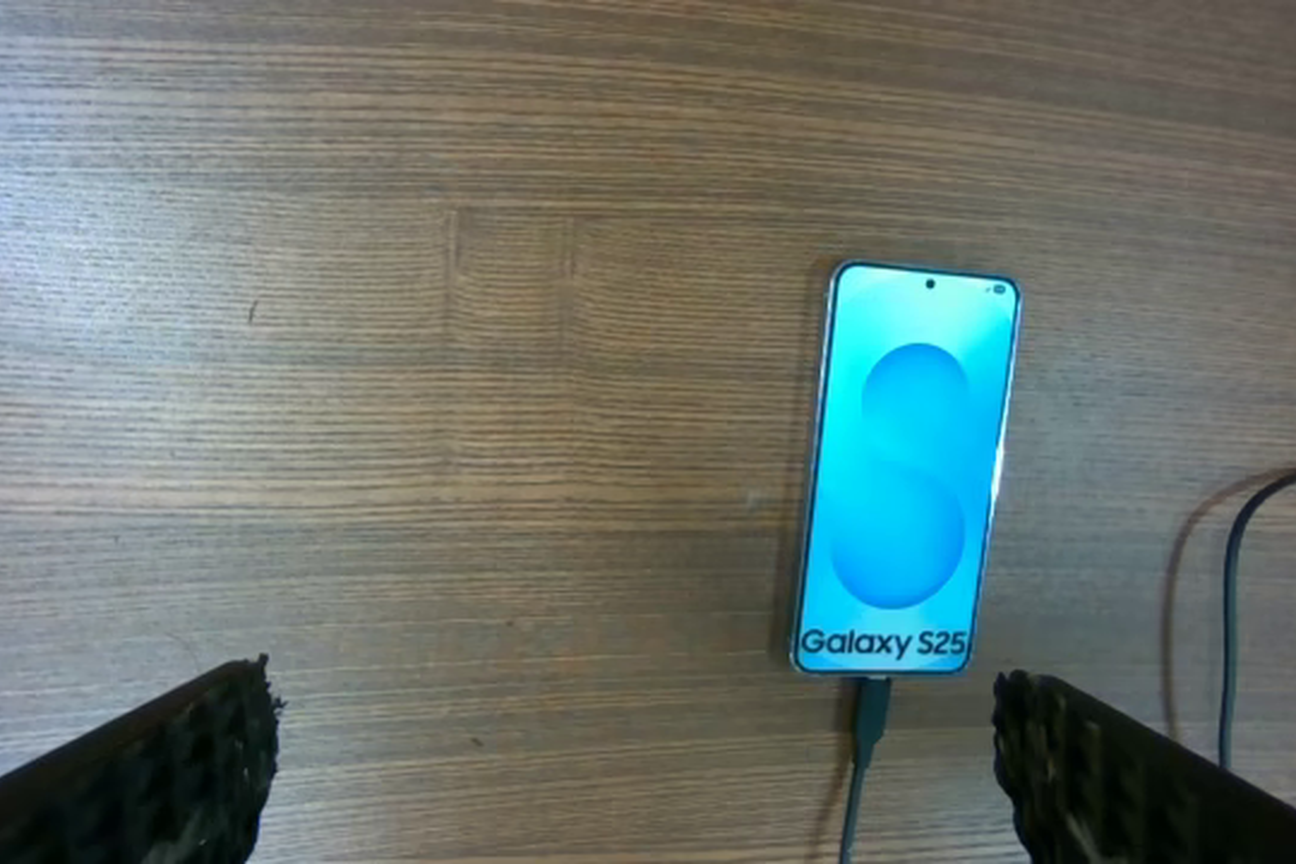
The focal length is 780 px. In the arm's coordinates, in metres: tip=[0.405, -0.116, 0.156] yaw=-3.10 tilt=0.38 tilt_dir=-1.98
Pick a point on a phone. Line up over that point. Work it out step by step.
Phone: pixel (920, 344)
Where the gripper would land: (560, 480)
Error right in the image ≈ 0.122 m
Error up in the image ≈ 0.046 m
Image right, in the arm's axes = (cos(yaw), sin(yaw)) = (cos(-3.10), sin(-3.10)) = (-0.999, -0.042)
Image up, in the arm's axes = (-sin(yaw), cos(yaw)) = (0.042, -0.999)
Move = error right · image right + error up · image up = 0.122 · (-0.999, -0.042) + 0.046 · (0.042, -0.999) = (-0.120, -0.051) m
New position = tip + move = (0.405, -0.116) + (-0.120, -0.051) = (0.285, -0.167) m
Distance to move = √((-0.120)² + (-0.051)²) = 0.130 m
Already lined up (within 0.02 m)? 0.130 ≥ 0.02, so no
